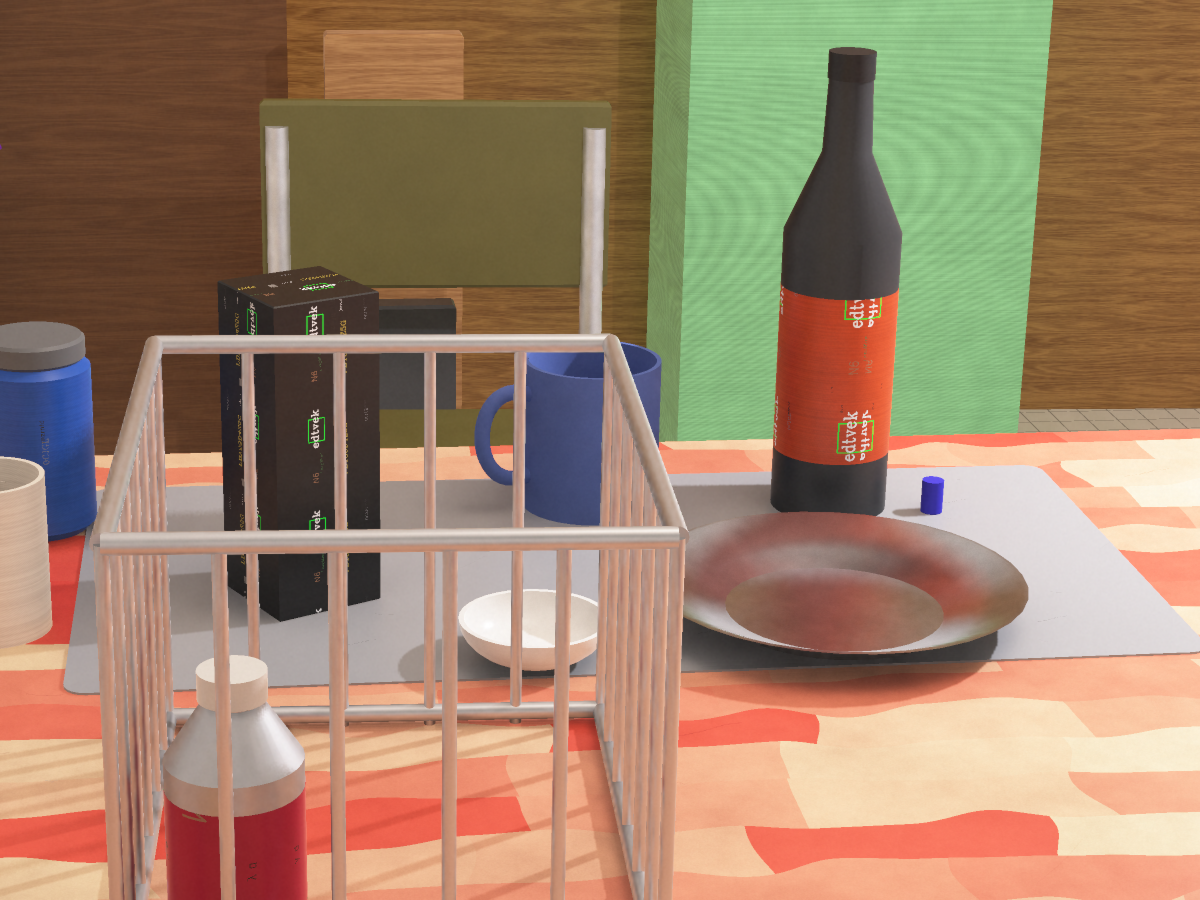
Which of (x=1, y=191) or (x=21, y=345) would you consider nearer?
(x=21, y=345)

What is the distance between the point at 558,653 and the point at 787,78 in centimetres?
304.2

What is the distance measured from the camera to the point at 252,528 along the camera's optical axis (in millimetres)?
1258

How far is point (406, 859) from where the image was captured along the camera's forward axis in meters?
1.16

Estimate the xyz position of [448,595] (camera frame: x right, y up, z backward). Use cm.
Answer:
(-6.0, -5.8, -98.3)

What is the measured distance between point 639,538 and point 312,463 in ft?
1.52

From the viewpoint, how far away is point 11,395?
1.50 m

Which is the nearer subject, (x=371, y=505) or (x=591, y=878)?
(x=591, y=878)

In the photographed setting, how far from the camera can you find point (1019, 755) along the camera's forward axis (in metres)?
1.28

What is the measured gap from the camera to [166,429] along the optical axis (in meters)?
3.72

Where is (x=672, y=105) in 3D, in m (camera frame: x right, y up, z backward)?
(0.120, 0.571, -4.086)

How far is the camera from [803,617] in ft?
4.73

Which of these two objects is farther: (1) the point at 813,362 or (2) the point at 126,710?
(1) the point at 813,362

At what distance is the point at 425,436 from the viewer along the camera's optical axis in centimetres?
125.2

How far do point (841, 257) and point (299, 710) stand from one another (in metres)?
0.48

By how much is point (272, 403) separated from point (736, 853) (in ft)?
1.29

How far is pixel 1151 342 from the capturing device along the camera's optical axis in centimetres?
464.0
